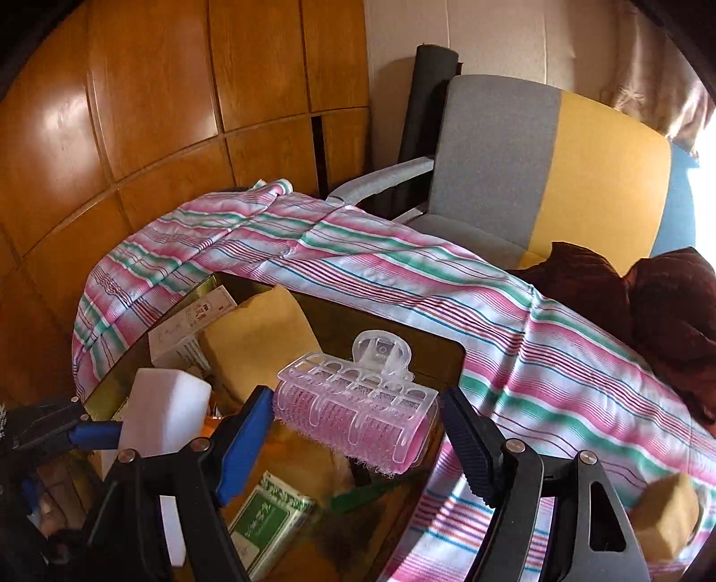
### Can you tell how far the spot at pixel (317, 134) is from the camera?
Approximately 37.3 in

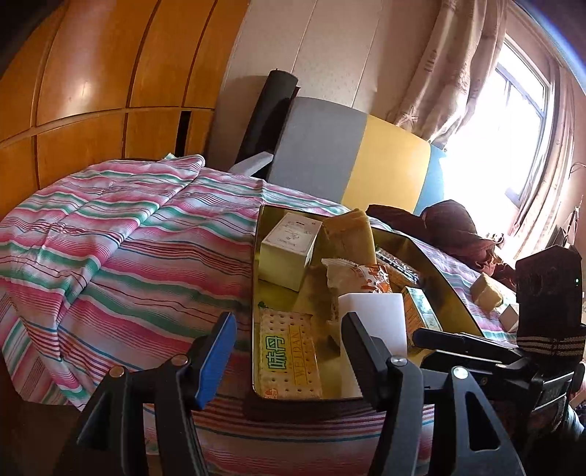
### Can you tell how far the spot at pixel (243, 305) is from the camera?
Approximately 8.8 in

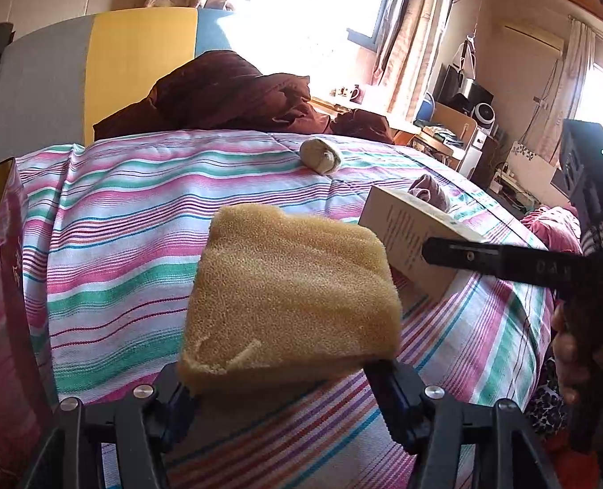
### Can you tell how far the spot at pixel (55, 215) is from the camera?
Approximately 6.3 in

